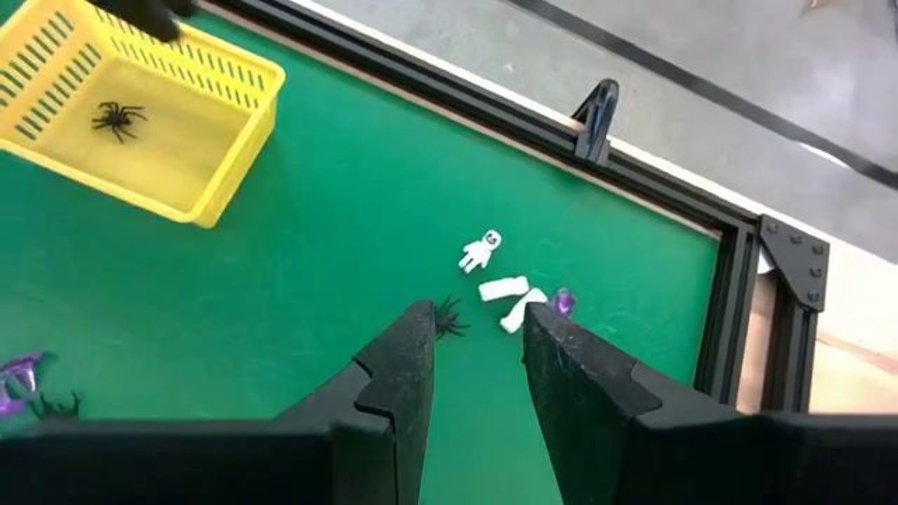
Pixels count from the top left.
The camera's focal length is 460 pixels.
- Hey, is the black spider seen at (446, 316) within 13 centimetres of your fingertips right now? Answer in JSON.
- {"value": false}
